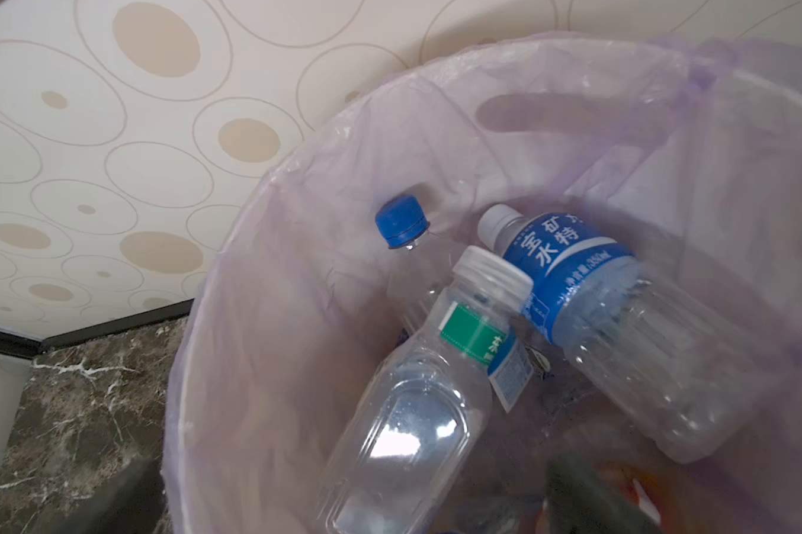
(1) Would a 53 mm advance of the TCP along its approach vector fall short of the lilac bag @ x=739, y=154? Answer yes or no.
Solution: Yes.
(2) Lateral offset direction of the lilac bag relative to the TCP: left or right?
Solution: Right.
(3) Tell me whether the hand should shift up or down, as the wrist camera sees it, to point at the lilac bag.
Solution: Up.
